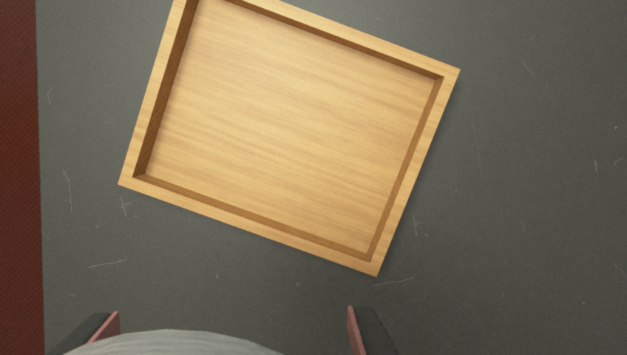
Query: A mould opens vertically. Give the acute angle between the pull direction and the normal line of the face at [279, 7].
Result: 0°
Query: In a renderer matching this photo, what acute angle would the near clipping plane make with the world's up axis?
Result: 82°
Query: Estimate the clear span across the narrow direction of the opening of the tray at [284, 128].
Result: 13.8 centimetres
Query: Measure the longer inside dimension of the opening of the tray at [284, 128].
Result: 17.8 centimetres
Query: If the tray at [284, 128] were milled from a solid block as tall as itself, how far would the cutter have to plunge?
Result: 2.2 centimetres
